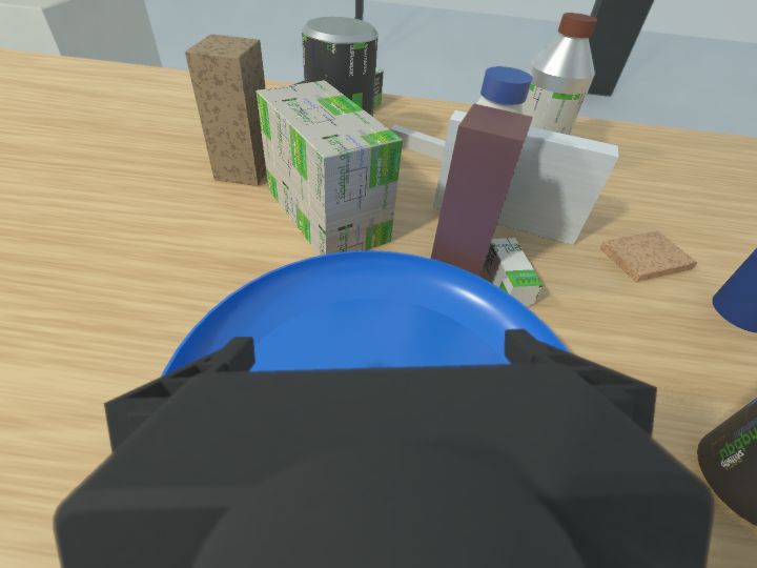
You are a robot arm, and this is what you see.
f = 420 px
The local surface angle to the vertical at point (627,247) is 90°.
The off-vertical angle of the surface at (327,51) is 0°.
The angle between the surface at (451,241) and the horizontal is 90°.
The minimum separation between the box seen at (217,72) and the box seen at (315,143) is 1.3 centimetres.
